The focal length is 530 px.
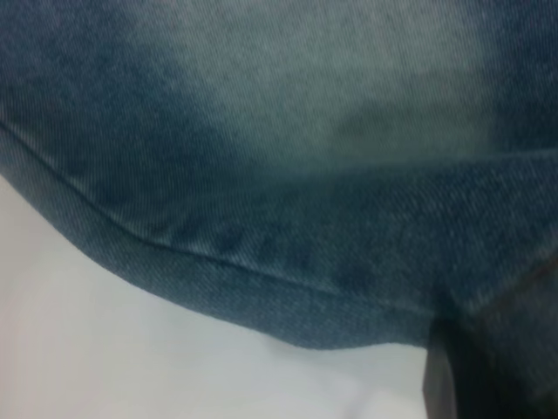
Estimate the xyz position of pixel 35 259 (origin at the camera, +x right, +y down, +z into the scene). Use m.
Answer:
(-0.106, 0.020, 0.237)

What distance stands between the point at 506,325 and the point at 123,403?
176 millimetres

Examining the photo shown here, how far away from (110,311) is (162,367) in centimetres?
3.4

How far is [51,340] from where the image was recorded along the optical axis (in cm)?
23.8

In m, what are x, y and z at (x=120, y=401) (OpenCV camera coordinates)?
(-0.068, 0.083, 0.237)

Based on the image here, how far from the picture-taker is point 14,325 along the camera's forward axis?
0.781 feet

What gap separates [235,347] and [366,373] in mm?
56

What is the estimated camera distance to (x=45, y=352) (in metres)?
0.238

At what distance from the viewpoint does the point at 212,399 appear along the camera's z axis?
232 millimetres

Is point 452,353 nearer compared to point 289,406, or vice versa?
point 452,353

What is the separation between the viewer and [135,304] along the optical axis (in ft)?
0.765

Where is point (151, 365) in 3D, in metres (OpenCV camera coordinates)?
(-0.054, 0.066, 0.233)

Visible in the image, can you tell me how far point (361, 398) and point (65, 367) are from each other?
0.427 feet

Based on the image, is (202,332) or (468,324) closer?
(468,324)

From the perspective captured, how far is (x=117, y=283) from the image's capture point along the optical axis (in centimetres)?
23.3

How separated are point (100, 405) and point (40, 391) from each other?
2.8cm

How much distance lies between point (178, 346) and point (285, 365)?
0.047 meters

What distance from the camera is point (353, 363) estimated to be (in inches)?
8.74

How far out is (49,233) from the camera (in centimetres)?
23.5

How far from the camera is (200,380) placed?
23.1 cm
